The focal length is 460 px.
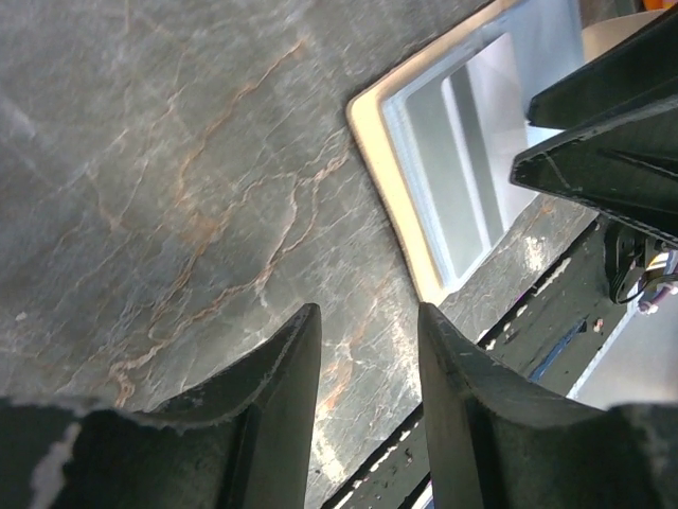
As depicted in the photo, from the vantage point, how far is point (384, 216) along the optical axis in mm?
186

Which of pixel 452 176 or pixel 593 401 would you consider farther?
pixel 593 401

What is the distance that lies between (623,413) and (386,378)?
18.2 cm

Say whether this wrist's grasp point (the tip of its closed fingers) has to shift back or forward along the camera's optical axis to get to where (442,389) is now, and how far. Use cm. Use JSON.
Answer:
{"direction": "back", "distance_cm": 5.7}

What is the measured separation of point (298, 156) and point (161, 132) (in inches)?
1.73

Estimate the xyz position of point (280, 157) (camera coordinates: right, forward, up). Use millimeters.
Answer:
(-19, 151, 32)

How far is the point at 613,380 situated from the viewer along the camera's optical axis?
0.41 m

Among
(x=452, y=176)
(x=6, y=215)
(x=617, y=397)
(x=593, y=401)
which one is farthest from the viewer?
(x=617, y=397)

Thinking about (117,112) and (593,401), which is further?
(593,401)

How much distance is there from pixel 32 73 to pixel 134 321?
66mm

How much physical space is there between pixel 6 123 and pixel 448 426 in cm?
11.6

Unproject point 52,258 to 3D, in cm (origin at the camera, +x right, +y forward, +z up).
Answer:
(-7.1, 11.9, -0.1)

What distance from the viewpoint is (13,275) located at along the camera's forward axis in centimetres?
11.5

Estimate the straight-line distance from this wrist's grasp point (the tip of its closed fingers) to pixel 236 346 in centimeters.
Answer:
4.6

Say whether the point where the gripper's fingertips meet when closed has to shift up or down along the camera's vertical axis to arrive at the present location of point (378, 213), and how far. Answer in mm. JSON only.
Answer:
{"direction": "up", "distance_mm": 35}

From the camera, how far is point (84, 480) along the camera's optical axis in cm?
3.4

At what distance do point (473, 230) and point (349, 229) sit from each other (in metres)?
0.06

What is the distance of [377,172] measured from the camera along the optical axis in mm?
171

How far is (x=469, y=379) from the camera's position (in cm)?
8.4

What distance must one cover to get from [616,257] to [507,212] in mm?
167

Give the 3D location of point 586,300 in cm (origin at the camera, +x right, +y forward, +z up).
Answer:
(18.5, 32.7, -3.4)

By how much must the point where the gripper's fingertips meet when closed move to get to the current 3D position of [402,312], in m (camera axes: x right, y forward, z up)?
(0.019, 0.056, -0.007)

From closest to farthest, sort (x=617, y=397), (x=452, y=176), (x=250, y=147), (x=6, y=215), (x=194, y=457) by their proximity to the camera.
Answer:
1. (x=194, y=457)
2. (x=6, y=215)
3. (x=250, y=147)
4. (x=452, y=176)
5. (x=617, y=397)

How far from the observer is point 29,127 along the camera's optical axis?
110 millimetres

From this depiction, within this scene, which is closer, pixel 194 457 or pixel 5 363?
pixel 194 457

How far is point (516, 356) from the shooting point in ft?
0.93

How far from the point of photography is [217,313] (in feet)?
0.49
